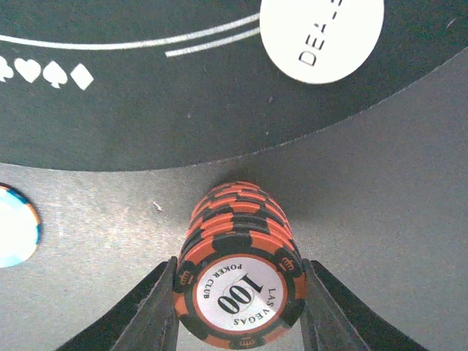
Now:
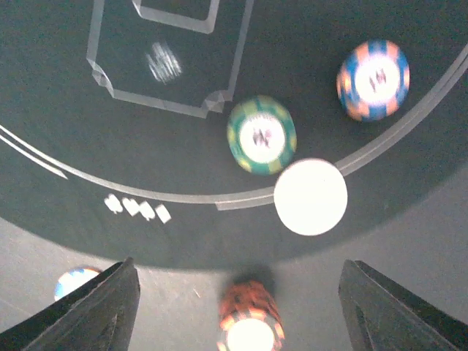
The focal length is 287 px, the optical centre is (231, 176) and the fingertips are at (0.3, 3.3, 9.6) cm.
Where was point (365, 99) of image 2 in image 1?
out of view
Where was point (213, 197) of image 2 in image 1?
[158, 37]
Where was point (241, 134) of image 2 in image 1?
out of view
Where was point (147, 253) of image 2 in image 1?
[67, 145]
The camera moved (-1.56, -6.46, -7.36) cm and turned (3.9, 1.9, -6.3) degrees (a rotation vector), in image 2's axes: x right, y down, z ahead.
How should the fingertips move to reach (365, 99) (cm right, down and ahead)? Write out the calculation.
Same point in image 1: out of view, so can't triangulate
Depth ≈ 17.1 cm
Right of the camera ≈ 8.1 cm
Down from the camera ≈ -4.7 cm
From the fingertips = (right, down, depth) - fingertips = (8.1, -4.7, 17.1) - (0.3, 3.3, 9.6) = (7.8, -8.0, 7.5) cm
Between the fingers? no
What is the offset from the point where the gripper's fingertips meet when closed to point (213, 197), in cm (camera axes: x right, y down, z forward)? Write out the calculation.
Same point in image 1: (158, 37)
Lens distortion: small
Without the rotation = (158, 37) rotated by (-3.9, -1.9, 6.3) degrees = (165, 52)
Disparity in y = 52 - 197 = -145 px
Pixels from centre = 52 - 176 = -124 px
Depth = (focal length · move down - pixels from centre · move ahead) / disparity = (287 · (-6.46) - (-124) · (-7.36)) / (-145) = (-1854.02 - 912.64) / (-145) = -2766.66 / (-145) = 19.1 cm
Right of the camera = (x - centre x) · depth / focal length = (213 - 231) · 19.1 / 287 = -1.2 cm
Down from the camera = (y - centre y) · depth / focal length = (197 - 176) · 19.1 / 287 = 1.4 cm
From the fingertips = (right, down, depth) - fingertips = (-1.2, 1.4, 19.1) - (0.3, 3.3, 9.6) = (-1.5, -1.9, 9.5) cm
Between the fingers? no
